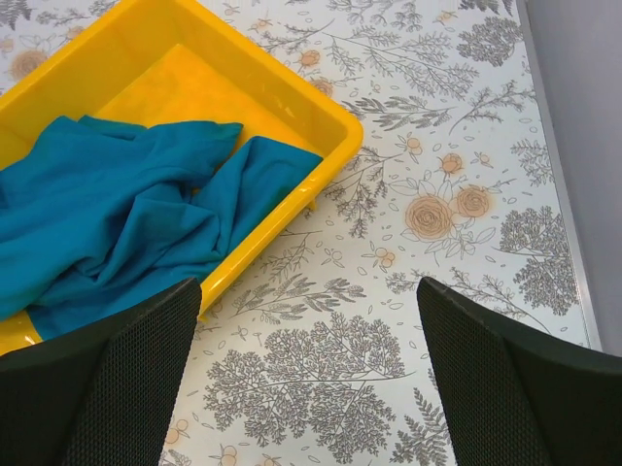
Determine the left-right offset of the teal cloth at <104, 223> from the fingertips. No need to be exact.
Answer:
14 cm to the left
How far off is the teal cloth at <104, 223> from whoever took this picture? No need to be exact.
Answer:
25 cm
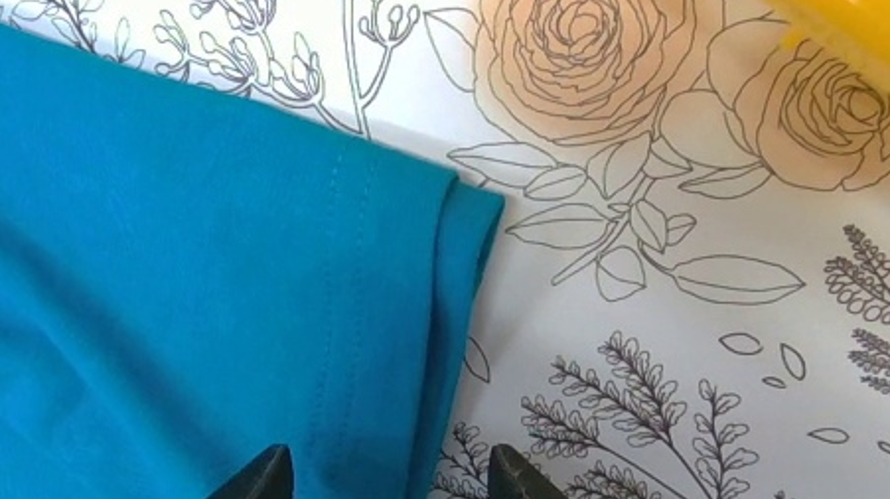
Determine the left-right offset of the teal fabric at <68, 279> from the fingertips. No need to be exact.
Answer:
7 cm to the left
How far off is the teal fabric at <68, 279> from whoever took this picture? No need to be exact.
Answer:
17 cm
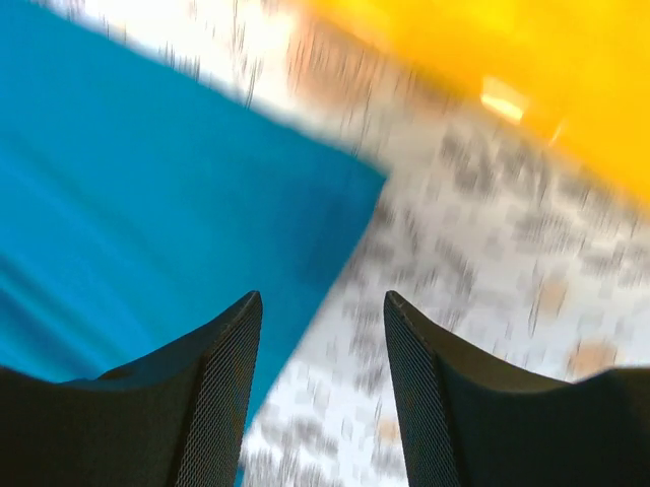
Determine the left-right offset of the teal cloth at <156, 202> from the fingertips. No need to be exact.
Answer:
8 cm to the left
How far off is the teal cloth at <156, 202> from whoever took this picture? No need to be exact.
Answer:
19 cm
